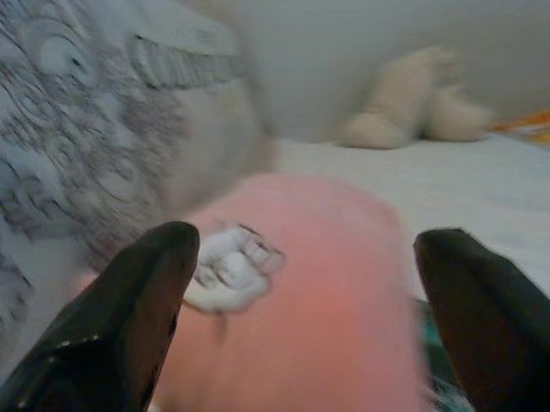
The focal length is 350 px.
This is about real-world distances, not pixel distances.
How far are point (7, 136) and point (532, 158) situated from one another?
1.051 m

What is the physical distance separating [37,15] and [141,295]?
10.39 inches

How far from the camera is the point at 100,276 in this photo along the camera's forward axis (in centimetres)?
6.9

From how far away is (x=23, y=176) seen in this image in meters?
0.197

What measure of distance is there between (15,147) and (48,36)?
0.096 metres

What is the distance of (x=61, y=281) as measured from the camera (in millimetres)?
207

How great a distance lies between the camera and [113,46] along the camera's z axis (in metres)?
0.313

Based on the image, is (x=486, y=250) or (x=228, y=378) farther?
(x=228, y=378)

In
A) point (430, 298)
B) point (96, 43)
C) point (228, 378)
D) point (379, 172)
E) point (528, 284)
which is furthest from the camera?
point (379, 172)

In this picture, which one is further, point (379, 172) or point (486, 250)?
point (379, 172)

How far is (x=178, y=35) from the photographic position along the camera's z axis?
1.549 ft

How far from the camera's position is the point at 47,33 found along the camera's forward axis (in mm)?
239

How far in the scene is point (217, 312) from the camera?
0.212 meters

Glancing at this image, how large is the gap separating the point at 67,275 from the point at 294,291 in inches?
5.56

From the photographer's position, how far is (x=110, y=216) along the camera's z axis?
0.845 ft

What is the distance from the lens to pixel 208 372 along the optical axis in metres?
0.191

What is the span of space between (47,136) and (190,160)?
0.207 meters

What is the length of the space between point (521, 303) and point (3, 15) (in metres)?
0.290

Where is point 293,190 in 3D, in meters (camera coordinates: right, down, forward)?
(0.016, -0.017, 0.370)

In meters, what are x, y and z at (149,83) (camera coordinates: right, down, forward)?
(-0.136, -0.131, 0.364)

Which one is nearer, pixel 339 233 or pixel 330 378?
pixel 330 378

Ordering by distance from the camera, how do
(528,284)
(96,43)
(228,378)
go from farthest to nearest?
(96,43) → (228,378) → (528,284)

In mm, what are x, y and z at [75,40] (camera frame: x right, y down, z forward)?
(-157, -129, 265)
